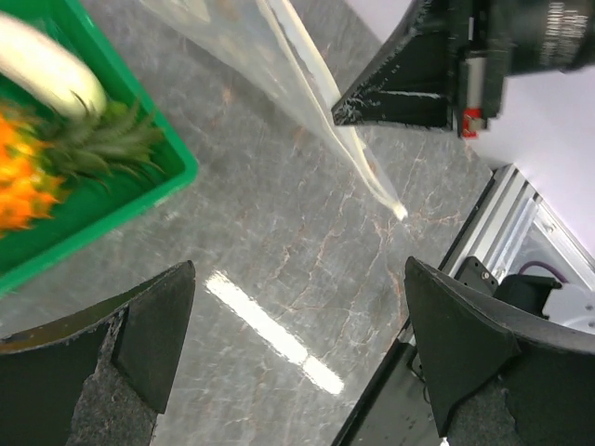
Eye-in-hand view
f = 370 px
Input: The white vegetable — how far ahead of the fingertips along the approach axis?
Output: 0.231 meters
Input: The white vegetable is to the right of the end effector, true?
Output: no
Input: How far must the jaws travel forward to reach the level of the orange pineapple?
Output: 0.128 meters
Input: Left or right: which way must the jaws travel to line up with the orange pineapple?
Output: left
